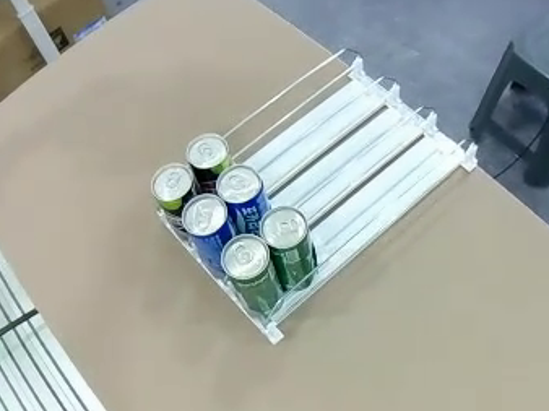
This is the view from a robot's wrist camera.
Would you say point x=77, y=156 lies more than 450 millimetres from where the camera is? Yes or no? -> yes
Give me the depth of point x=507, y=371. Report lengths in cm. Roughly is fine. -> 64 centimetres
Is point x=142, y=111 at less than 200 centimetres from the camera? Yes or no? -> yes
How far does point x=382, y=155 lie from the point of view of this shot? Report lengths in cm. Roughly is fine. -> 81 centimetres
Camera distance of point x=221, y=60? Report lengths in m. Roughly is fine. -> 0.95 metres
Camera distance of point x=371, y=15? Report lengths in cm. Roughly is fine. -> 219 centimetres
